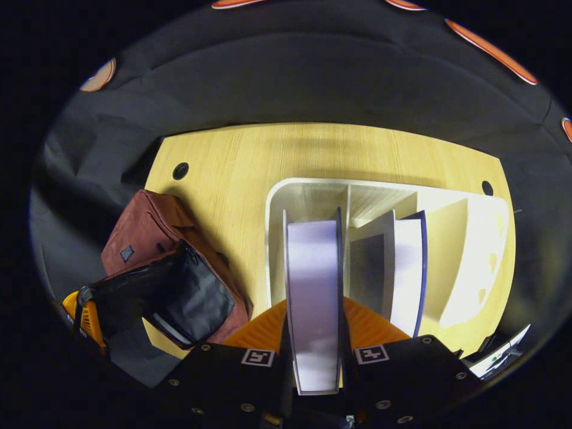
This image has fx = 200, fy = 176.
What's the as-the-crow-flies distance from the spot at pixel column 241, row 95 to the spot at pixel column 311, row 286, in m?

0.361

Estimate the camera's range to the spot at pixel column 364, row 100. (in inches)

10.5

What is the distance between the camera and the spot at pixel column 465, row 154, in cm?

34.7

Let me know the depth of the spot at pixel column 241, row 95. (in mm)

285

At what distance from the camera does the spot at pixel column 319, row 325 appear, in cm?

10.5

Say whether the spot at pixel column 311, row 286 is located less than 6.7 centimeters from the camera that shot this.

no

